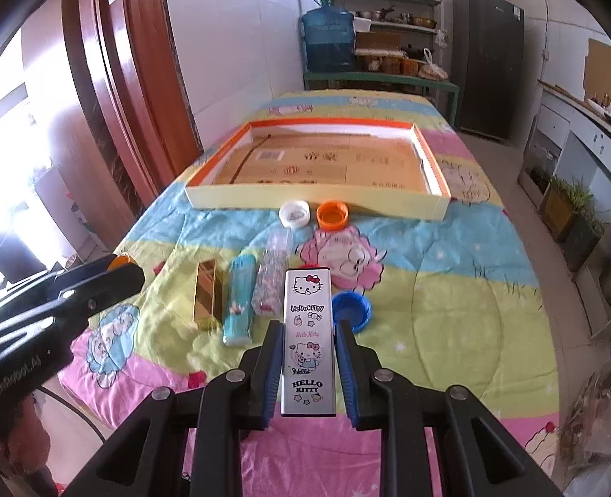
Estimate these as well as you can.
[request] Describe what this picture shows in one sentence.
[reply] A black gripper holds a slim decorated box over a table with a colorful cartoon-print cloth, where a shallow cardboard box and several small items are laid out.
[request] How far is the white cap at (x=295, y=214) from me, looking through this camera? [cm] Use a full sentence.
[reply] The distance from the camera to the white cap at (x=295, y=214) is 26.1 centimetres.
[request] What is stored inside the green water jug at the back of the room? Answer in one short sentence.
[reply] The large water jug at the back is blue, not green, and it appears to hold water.
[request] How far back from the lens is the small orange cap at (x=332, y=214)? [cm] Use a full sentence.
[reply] The depth of the small orange cap at (x=332, y=214) is 25.3 centimetres.
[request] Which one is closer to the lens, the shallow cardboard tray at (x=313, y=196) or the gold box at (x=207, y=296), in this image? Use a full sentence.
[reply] Of the shallow cardboard tray at (x=313, y=196) and the gold box at (x=207, y=296), nearest the camera position is the gold box.
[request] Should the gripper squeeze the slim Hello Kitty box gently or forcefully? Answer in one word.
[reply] Gently
